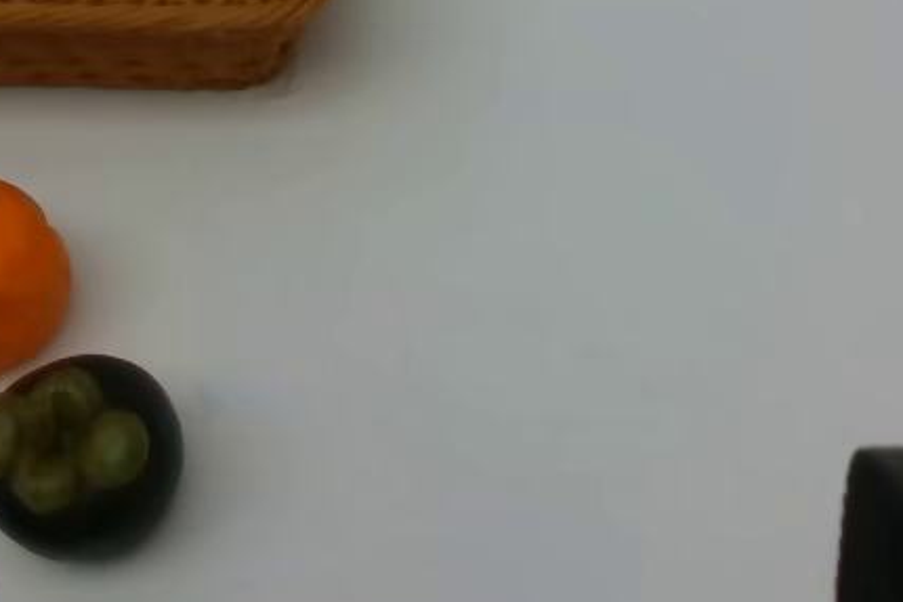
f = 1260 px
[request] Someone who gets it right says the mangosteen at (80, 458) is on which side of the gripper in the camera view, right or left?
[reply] left
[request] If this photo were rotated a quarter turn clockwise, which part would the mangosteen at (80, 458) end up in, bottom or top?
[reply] top
